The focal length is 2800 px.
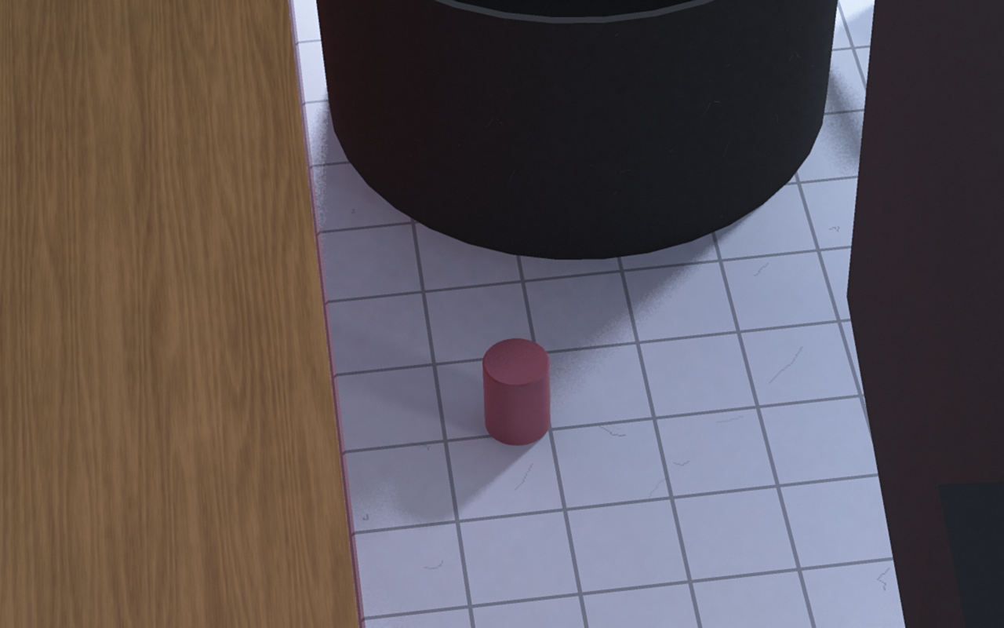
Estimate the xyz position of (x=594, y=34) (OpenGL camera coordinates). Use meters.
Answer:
(0.031, 0.094, -0.943)

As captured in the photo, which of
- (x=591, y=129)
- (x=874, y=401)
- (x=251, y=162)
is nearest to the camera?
(x=874, y=401)

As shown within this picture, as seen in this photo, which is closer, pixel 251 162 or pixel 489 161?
pixel 489 161

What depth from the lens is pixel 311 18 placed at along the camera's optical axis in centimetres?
112.3

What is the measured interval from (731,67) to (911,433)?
230mm

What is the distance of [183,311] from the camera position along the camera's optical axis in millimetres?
2010

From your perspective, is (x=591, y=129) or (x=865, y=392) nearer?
(x=865, y=392)

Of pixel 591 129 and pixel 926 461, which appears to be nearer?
pixel 926 461

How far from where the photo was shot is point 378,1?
97.0 centimetres

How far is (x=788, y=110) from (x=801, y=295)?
68 mm

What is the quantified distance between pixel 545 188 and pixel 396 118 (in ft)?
0.197

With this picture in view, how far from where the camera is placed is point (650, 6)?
111.7 centimetres

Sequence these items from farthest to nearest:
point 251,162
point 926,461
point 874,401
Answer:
point 251,162, point 874,401, point 926,461

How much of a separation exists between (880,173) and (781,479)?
165mm

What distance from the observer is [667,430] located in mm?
965

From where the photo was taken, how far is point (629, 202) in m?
1.004

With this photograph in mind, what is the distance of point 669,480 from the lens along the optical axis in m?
0.949

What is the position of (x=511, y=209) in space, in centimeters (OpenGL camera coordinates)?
(0.4, 3.8, -100.9)

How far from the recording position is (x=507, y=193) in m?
1.004

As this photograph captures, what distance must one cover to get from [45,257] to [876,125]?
1.310m

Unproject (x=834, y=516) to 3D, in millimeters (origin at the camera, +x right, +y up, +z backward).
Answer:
(111, -68, -937)

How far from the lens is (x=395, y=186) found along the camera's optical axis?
3.397ft

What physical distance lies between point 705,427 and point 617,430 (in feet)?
0.100
